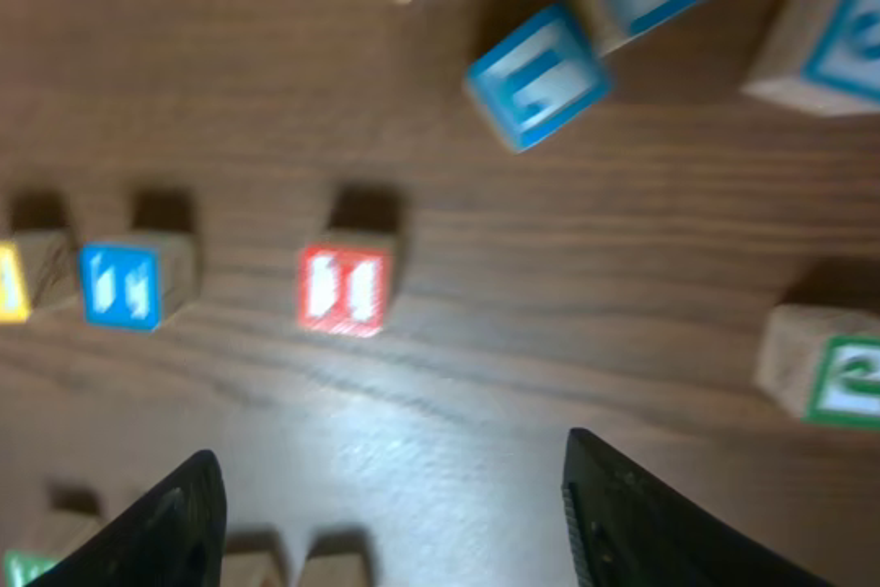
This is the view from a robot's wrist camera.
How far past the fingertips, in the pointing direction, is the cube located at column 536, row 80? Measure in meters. About 0.093 m, forward only.
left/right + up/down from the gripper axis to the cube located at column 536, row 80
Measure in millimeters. Move the gripper 46 mm right and 63 mm up.
